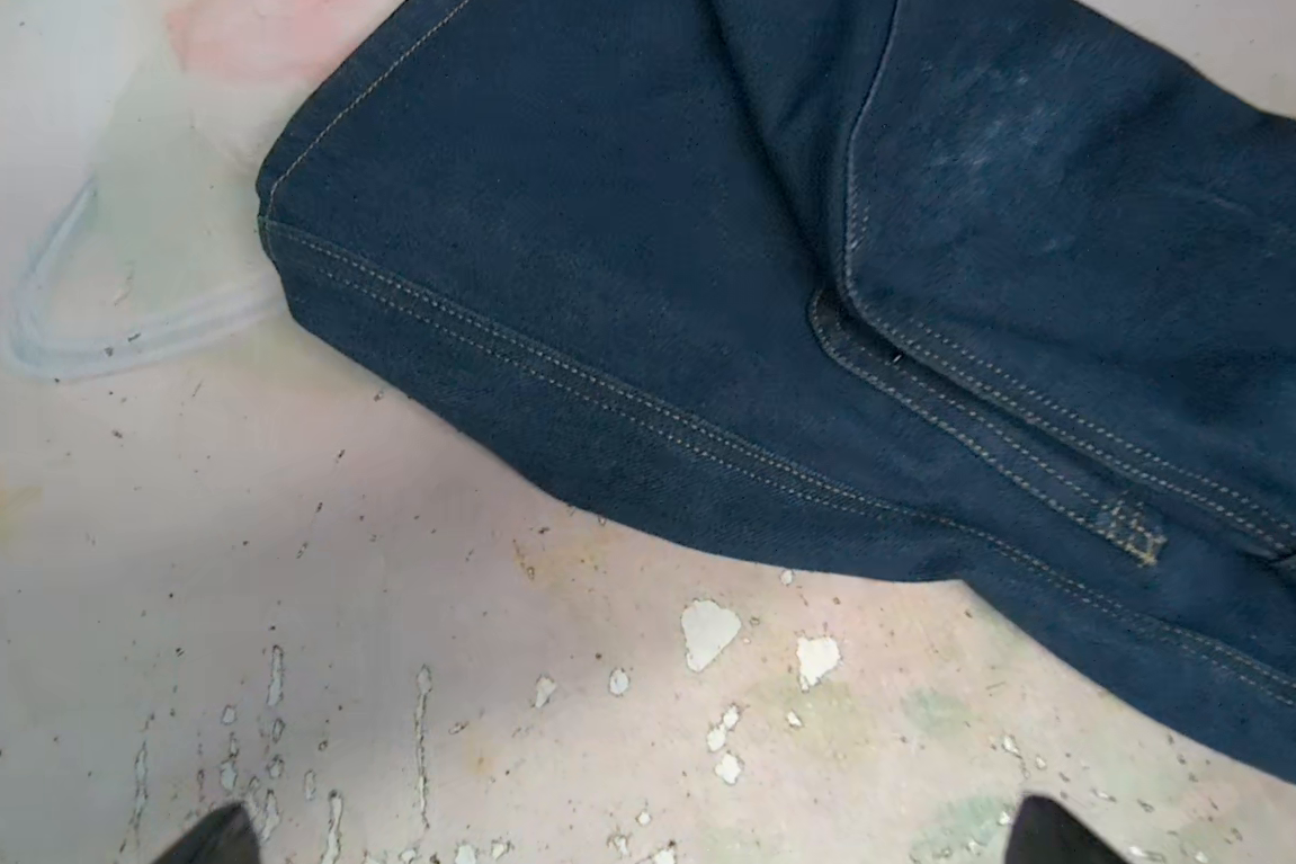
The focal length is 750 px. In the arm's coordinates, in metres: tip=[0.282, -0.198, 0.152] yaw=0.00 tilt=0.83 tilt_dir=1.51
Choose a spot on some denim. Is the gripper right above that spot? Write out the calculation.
Denim: pixel (839, 260)
Spot straight below the gripper: (587, 752)
Offset right in the picture ≈ 0.086 m
Offset up in the picture ≈ 0.149 m
Picture right, in the arm's axes = (cos(yaw), sin(yaw)) = (cos(0.00), sin(0.00)) = (1.000, 0.000)
Picture up, in the arm's axes = (-sin(yaw), cos(yaw)) = (0.000, 1.000)
Move = offset right · picture right + offset up · picture up = 0.086 · (1.000, 0.000) + 0.149 · (0.000, 1.000) = (0.086, 0.149) m
New position = tip + move = (0.282, -0.198) + (0.086, 0.149) = (0.368, -0.049) m
Distance to move = √(0.086² + 0.149²) = 0.172 m
Lined up (within 0.02 m)? 0.172 ≥ 0.02, so no
